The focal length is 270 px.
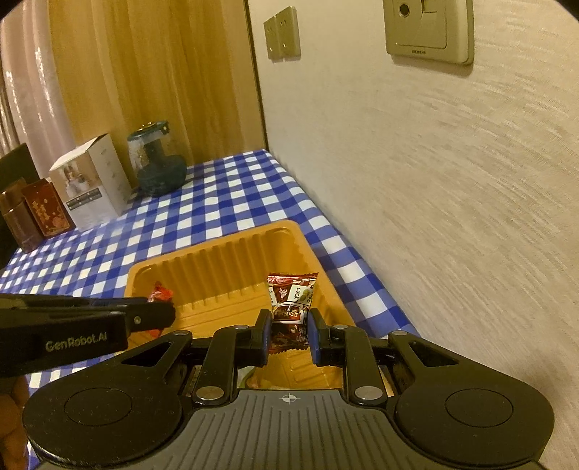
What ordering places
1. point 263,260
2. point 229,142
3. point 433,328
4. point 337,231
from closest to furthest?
point 433,328
point 263,260
point 337,231
point 229,142

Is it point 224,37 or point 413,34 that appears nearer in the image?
point 413,34

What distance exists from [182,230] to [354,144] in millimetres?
332

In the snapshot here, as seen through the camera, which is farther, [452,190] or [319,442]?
[452,190]

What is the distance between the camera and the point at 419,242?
0.230 m

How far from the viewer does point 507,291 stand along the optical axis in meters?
0.138

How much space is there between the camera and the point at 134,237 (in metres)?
0.474

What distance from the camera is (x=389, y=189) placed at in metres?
0.252

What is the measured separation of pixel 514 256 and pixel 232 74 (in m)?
0.689

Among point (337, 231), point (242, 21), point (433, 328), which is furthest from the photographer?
point (242, 21)

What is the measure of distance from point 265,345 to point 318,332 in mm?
22

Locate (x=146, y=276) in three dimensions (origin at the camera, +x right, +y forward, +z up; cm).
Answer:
(-17.3, 30.1, -3.2)

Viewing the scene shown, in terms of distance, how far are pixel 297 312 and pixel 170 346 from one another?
76mm

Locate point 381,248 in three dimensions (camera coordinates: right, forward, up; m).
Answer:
(0.109, 0.302, 0.002)

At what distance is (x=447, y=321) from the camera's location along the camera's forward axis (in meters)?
0.210

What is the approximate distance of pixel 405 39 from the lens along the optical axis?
0.142 m

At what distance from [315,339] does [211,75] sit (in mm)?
684

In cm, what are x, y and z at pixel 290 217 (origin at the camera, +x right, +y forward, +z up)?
(0.4, 44.8, 5.5)

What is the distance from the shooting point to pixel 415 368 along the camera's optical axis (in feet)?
0.210

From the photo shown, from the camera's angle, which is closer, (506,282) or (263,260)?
(506,282)

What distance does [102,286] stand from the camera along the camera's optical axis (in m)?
0.379

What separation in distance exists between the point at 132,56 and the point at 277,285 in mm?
682

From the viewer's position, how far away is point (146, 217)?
1.723 feet
